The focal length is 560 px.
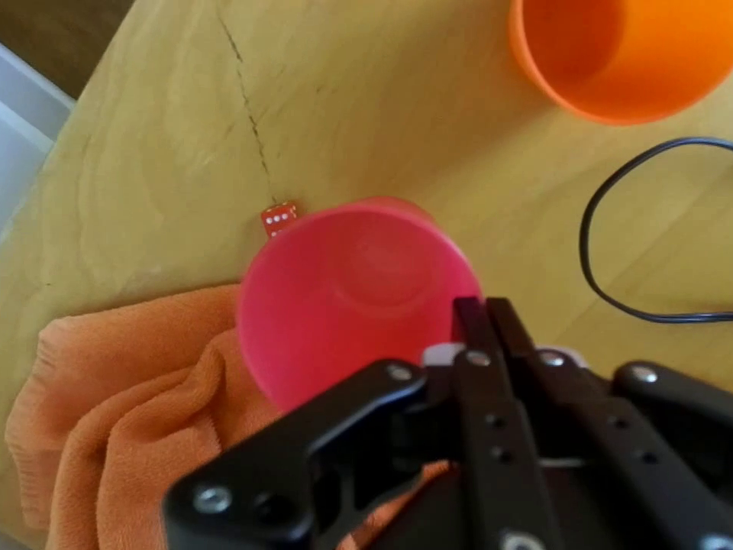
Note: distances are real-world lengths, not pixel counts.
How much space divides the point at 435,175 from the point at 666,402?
18.5 cm

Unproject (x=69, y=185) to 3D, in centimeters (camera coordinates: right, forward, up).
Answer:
(-15.4, 29.4, 4.6)

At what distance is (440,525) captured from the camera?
82 millimetres

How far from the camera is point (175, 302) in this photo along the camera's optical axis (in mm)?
298

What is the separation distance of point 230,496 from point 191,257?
0.760ft

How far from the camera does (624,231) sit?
0.28 meters

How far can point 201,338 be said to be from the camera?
30.3cm

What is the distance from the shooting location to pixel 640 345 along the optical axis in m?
0.30

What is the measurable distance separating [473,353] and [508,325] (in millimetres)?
22

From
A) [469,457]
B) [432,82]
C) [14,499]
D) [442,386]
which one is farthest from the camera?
[14,499]

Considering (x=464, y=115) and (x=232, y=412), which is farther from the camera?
(x=232, y=412)

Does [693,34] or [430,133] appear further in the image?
[430,133]

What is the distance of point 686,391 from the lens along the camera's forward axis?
11.2 cm

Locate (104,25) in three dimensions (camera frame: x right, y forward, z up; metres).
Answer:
(-0.505, 1.098, 0.483)

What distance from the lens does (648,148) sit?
0.873 ft

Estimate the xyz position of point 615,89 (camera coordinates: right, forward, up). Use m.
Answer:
(0.103, 0.231, 0.077)

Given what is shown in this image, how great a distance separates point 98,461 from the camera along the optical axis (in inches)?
11.17

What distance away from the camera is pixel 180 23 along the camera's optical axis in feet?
0.87

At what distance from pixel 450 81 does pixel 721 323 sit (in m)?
0.19

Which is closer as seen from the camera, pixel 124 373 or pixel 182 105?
pixel 182 105

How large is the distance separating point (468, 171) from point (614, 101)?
77mm

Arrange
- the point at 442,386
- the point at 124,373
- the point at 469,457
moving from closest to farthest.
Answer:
the point at 469,457 < the point at 442,386 < the point at 124,373

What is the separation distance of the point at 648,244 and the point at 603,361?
0.07m
